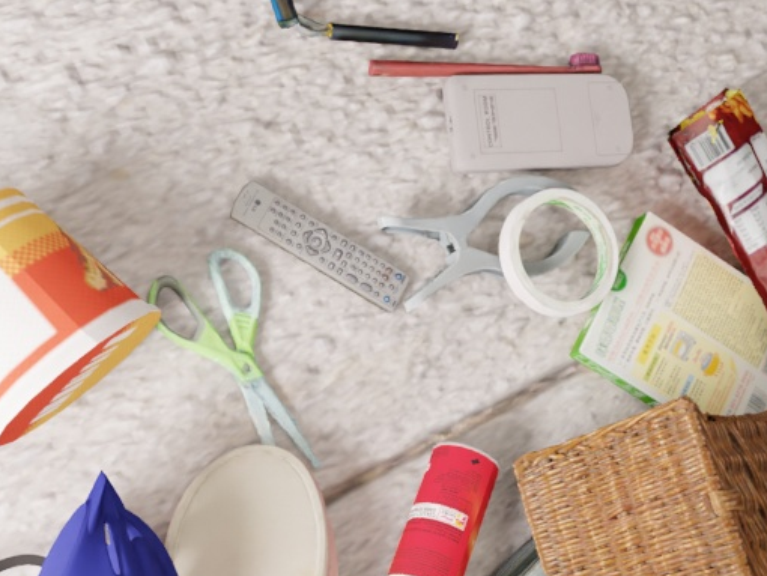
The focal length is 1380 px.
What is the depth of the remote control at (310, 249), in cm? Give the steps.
Edges: (237, 196), (402, 295)
Real size across the line of sight ≈ 13.7 cm
Apparent size = √((402 − 237)² + (295 − 196)²) = 192 px
Distance from the camera = focal length × real size / apparent size = 1380 × 13.7 / 192 = 98.5 cm
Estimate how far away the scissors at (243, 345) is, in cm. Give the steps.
Edges: (230, 249), (313, 467)
Real size across the line of sight ≈ 16.0 cm
Apparent size = √((313 − 230)² + (467 − 249)²) = 233 px
Distance from the camera = focal length × real size / apparent size = 1380 × 16.0 / 233 = 94.8 cm
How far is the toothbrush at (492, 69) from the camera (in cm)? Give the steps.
Edges: (368, 70), (601, 61)
Real size across the line of sight ≈ 17.9 cm
Apparent size = √((601 − 368)² + (70 − 61)²) = 233 px
Distance from the camera = focal length × real size / apparent size = 1380 × 17.9 / 233 = 106.0 cm
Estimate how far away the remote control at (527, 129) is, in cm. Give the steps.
Edges: (447, 124), (631, 118)
Real size across the line of sight ≈ 14.2 cm
Apparent size = √((631 − 447)² + (124 − 118)²) = 184 px
Distance from the camera = focal length × real size / apparent size = 1380 × 14.2 / 184 = 106.5 cm
